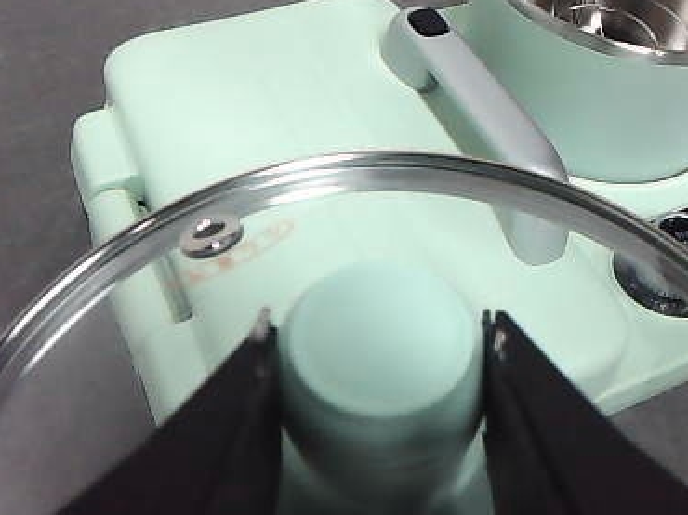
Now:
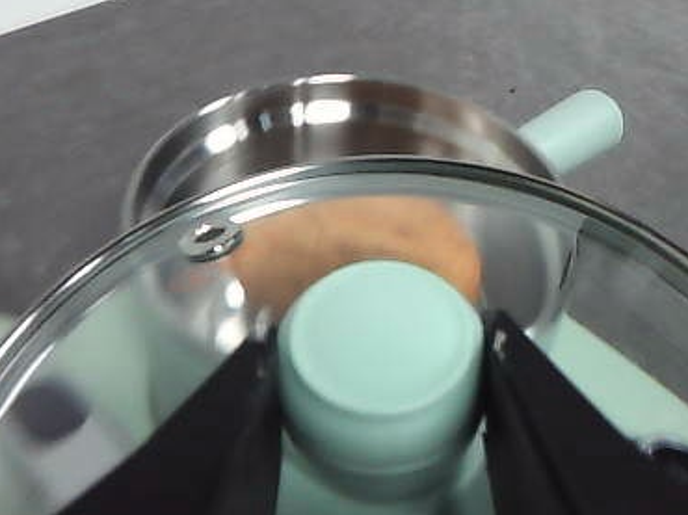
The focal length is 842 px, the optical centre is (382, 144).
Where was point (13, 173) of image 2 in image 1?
out of view
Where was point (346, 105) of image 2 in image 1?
out of view
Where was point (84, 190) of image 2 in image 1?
out of view
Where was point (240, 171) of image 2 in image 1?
out of view
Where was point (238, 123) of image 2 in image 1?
out of view
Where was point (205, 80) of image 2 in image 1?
out of view
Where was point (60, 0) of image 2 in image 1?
out of view
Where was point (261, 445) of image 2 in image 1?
on the gripper
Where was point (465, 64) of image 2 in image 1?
out of view
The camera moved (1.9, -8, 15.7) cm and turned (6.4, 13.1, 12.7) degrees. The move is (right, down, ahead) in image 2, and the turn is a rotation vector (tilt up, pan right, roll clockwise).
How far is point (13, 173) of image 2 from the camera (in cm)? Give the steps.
In image 1: out of view, so can't triangulate
Depth by eye ~ 50.0 cm
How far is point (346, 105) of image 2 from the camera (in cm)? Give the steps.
In image 1: out of view, so can't triangulate
Depth by eye ~ 35.5 cm
